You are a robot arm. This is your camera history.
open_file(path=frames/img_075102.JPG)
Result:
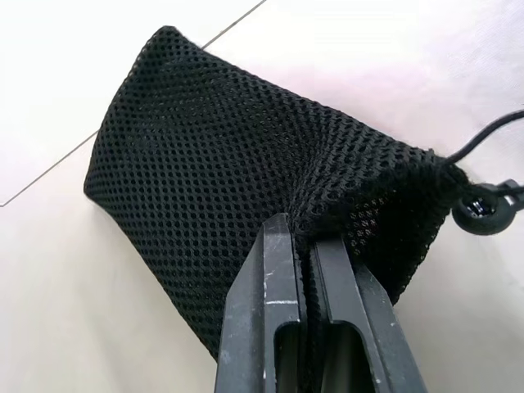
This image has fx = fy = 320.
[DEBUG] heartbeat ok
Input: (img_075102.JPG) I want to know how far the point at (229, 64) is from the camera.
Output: 13.9 centimeters
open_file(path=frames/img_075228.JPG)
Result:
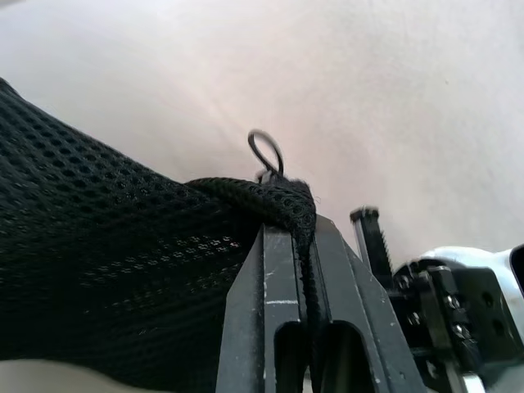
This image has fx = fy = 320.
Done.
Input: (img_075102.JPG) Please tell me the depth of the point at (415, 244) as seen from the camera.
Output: 8.6 centimeters
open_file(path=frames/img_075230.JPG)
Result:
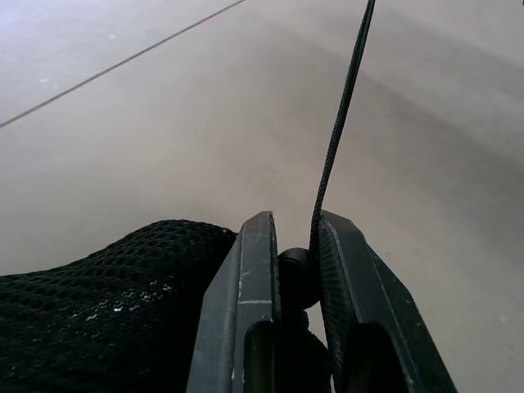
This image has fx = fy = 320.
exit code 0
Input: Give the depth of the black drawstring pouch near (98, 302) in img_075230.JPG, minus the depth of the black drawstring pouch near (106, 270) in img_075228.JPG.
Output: -2.1 centimeters
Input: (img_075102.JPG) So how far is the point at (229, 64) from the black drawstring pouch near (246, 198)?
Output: 6.1 centimeters
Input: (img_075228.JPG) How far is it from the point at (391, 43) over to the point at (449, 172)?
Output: 10.9 centimeters
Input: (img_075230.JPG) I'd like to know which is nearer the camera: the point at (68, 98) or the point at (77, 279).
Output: the point at (77, 279)
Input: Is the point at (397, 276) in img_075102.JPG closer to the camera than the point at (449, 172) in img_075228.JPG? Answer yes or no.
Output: yes
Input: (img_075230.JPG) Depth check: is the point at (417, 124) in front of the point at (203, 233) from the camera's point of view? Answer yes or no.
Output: no
